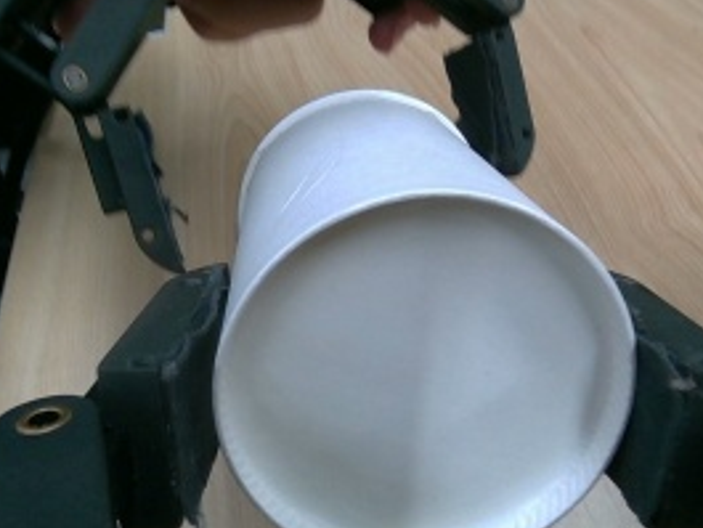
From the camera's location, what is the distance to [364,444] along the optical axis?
7.8cm

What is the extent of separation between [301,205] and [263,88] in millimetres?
308

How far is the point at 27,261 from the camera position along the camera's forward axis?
289 millimetres

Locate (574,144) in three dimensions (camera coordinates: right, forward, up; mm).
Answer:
(113, 294, 61)

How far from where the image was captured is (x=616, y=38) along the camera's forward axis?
0.352m

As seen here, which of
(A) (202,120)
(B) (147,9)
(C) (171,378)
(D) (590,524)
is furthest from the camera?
(A) (202,120)

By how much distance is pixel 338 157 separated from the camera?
0.087 meters

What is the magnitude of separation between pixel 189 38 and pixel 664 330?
0.413 meters

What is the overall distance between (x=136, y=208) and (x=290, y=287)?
0.087m

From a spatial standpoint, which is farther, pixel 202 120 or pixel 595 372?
pixel 202 120

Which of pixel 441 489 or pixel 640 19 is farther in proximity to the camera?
pixel 640 19

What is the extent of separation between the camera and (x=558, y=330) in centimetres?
7.5

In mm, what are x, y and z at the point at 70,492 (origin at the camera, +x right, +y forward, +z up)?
(-27, 55, -22)

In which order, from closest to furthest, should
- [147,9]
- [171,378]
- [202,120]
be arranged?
[171,378] < [147,9] < [202,120]

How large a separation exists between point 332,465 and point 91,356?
20.1cm

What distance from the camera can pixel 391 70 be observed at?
0.358m

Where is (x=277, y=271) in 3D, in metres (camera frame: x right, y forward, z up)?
(-0.009, 0.071, -0.001)

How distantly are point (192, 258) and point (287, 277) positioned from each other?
0.216 meters

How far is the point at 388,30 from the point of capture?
187mm

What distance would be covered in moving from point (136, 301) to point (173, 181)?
0.081 metres

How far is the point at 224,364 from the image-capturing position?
2.90 inches

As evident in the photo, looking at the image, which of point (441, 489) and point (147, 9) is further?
point (147, 9)

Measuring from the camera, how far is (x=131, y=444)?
0.069 m
